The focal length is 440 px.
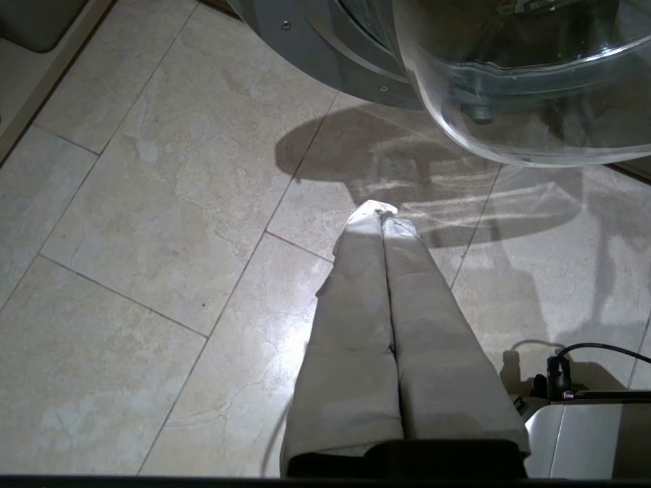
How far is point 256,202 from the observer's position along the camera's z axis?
0.831m

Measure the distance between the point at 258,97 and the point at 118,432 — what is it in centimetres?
65.9

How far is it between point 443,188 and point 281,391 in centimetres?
46.3

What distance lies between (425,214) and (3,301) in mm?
771

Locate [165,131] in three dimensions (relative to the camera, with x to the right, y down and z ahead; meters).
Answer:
(-0.314, -0.220, 0.874)

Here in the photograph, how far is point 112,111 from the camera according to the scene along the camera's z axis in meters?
0.888

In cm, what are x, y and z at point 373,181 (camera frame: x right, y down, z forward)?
(8.8, -11.8, 83.1)

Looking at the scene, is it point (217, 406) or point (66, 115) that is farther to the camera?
point (66, 115)

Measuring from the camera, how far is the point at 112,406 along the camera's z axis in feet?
2.468

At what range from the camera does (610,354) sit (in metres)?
0.738

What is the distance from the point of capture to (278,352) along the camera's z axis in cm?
76.3

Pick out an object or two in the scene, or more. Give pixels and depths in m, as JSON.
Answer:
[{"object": "tiled floor", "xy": [129, 224], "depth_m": 0.828}]

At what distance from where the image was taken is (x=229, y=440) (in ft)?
2.407

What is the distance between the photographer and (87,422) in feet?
2.453

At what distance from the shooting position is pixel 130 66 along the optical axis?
914mm

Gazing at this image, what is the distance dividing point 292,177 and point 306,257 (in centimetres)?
15.6

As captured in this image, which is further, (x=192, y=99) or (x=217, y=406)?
(x=192, y=99)
